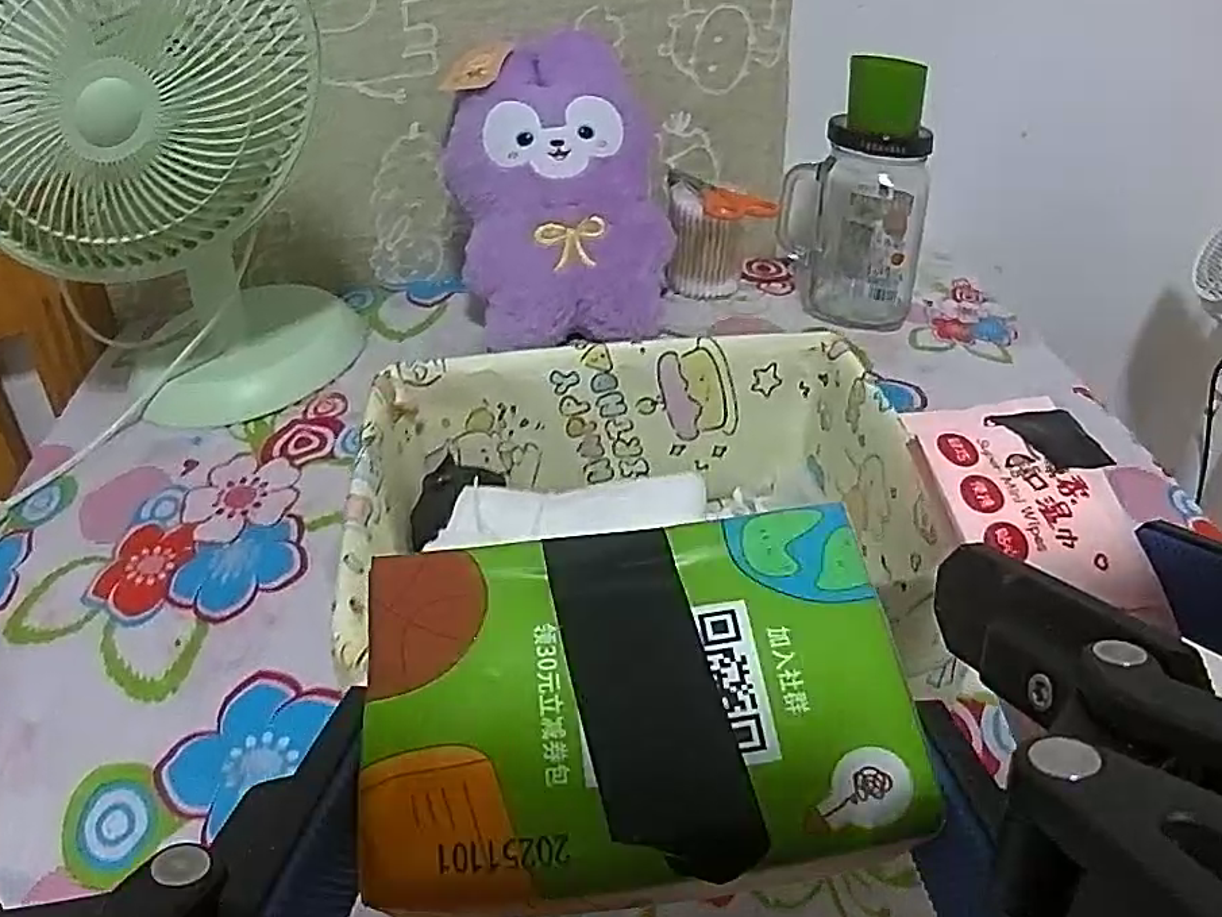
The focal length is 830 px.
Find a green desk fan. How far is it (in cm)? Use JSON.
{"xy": [133, 149], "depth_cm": 32.2}
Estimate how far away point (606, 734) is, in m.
0.098
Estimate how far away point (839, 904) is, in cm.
24.3
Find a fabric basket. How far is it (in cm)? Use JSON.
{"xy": [619, 392], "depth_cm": 33.8}
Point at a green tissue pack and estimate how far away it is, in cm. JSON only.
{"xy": [646, 709], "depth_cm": 9.9}
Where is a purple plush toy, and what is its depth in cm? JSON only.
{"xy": [565, 189], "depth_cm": 49.3}
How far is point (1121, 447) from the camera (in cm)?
45.4
